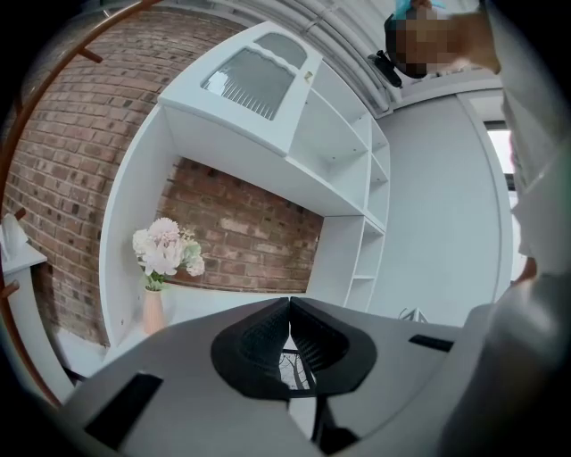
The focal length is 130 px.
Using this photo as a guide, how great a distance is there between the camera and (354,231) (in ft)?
1.800

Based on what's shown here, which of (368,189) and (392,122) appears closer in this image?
(368,189)

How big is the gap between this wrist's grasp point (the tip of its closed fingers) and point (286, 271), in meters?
0.633

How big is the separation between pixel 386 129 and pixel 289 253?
1.662 metres

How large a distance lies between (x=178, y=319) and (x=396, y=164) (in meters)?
1.730

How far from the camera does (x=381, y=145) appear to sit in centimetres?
76.3

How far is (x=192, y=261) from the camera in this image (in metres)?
0.246

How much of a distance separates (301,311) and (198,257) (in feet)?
0.875

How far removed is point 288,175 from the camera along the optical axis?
0.379 metres

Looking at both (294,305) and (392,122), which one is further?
(392,122)

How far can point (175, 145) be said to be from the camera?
0.302 m

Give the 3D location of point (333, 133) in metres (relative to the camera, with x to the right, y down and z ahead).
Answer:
(0.209, -0.432, 0.518)

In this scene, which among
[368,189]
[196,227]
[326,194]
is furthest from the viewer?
[368,189]

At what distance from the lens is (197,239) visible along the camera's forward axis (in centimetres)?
47.9

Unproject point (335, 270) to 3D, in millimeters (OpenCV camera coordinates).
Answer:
(221, 185, 574)

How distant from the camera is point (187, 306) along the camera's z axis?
38.4 cm

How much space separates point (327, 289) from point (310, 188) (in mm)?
452

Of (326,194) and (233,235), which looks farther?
(233,235)

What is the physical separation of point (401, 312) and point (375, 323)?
111.7 cm

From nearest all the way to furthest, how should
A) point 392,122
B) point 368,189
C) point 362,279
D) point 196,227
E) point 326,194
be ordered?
point 326,194
point 196,227
point 368,189
point 362,279
point 392,122

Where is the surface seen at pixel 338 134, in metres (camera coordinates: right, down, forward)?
(0.233, -0.427, 0.514)

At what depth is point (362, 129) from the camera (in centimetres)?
59.9

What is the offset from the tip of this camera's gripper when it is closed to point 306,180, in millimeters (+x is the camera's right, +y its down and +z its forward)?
(50, -196, 274)

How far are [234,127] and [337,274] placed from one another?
62.2cm

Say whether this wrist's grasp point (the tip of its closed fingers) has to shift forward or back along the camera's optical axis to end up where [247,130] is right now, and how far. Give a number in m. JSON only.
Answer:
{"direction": "forward", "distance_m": 0.126}

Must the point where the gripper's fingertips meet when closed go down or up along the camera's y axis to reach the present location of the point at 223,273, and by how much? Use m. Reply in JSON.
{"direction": "down", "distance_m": 0.140}

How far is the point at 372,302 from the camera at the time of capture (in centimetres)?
88.2
